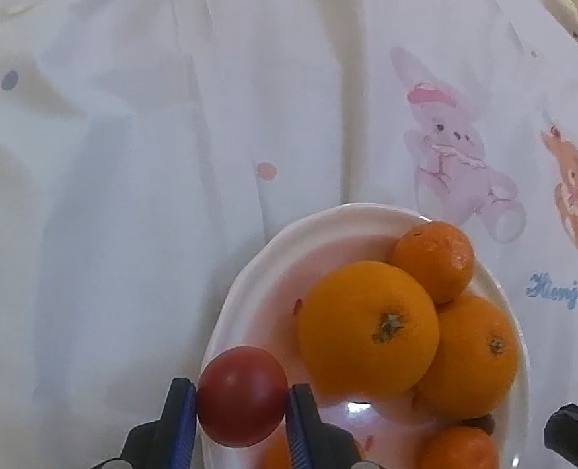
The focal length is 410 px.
Report the depth value at the red tomato at (x=242, y=407). In inches, please.

roughly 4.3 inches

How far is the white plate at (x=237, y=298) from where the picture was taken in inches?

roughly 6.4 inches

Compared to point (x=450, y=415), how much farther from the lens is point (x=400, y=121) in inches?

roughly 3.3 inches

Give the 3D distance separating the white plate at (x=237, y=298) and the red tomato at (x=242, y=407). In inches, please.

roughly 2.3 inches

How far is point (x=401, y=200) from me, looking through this camera in inches?

roughly 9.4 inches

Less than 8 inches between the lens and point (x=459, y=136)? Answer yes or no.

no

How long would a straight line from point (x=450, y=415) to point (x=324, y=95) be in inches?

roughly 7.7 inches

Does the camera see point (x=383, y=252) at a greater distance than point (x=168, y=149)? Answer yes or no.

yes

